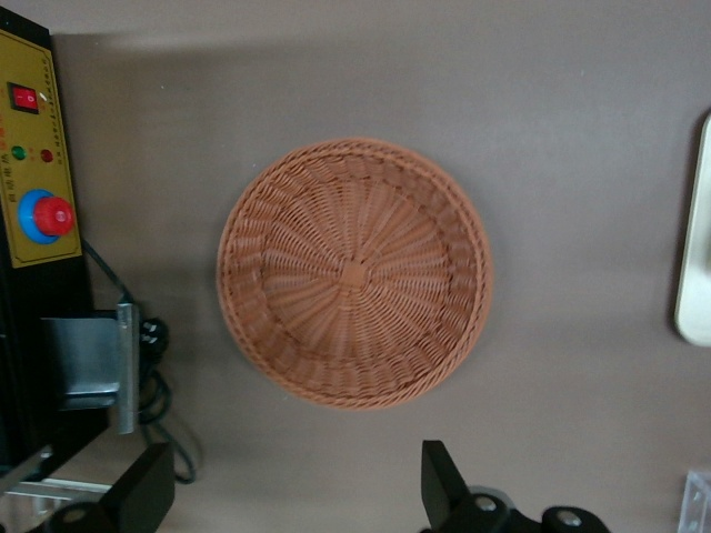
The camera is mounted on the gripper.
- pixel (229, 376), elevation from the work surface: 0.0 cm
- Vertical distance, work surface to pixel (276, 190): 4.2 cm
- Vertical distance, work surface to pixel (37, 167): 6.3 cm
